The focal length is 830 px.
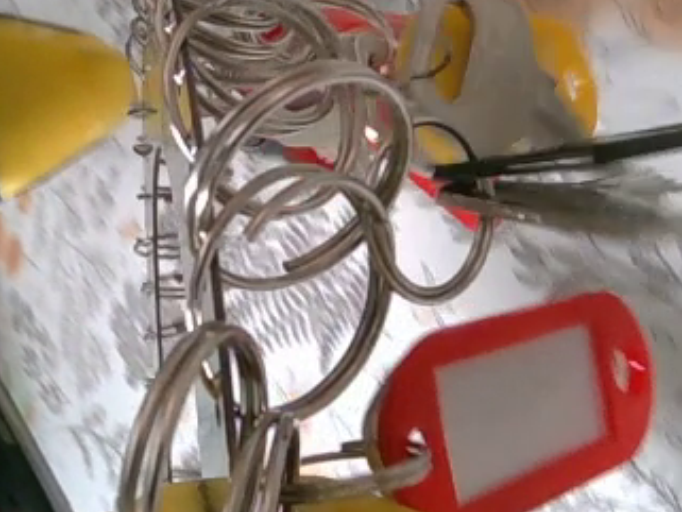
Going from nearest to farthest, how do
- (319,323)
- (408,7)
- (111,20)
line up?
1. (408,7)
2. (319,323)
3. (111,20)

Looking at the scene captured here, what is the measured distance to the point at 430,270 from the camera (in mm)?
267

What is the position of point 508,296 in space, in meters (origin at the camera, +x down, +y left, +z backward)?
(0.011, -0.047, -0.246)

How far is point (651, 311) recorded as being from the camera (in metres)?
0.215

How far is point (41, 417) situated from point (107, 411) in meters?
0.082

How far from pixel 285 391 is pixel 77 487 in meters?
0.180

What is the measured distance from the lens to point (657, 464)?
0.212 m

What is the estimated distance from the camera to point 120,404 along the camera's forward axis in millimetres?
402

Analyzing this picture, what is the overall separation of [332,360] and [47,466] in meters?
0.243

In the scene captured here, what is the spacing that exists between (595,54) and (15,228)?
1.331 ft

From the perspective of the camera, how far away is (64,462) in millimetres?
441

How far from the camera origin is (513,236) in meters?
0.246

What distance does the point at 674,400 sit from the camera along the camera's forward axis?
21.0 cm

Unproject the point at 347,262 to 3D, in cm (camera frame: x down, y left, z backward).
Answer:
(0.2, -0.2, -29.4)

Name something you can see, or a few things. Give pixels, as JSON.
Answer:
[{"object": "red tag", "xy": [506, 411]}]

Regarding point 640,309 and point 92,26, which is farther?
point 92,26

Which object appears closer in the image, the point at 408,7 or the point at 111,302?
the point at 408,7

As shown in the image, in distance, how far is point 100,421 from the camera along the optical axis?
1.365 ft
